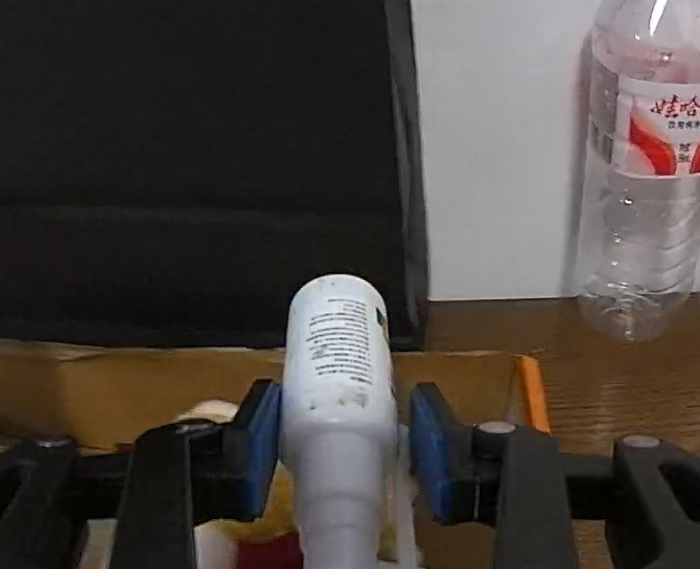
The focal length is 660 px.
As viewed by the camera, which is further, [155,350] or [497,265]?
[497,265]

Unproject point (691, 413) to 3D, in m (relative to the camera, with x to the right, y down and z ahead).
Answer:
(0.166, 0.065, 0.287)

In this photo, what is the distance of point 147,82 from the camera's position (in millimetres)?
216

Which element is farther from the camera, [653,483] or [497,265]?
[497,265]

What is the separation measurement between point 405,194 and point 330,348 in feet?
0.342

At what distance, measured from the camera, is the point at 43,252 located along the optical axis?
27.3cm

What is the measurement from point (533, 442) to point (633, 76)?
216 millimetres

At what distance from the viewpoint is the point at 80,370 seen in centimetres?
27.3

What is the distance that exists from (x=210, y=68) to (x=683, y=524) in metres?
0.194

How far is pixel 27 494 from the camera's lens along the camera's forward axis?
74mm

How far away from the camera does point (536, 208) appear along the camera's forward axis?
1.166 feet

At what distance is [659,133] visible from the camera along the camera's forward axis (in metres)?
0.259

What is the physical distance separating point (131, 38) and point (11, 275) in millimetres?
141

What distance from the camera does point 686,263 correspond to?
0.326 metres

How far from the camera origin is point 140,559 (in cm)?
6.3

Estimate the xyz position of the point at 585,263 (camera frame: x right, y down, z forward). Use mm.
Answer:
(129, -10, 346)
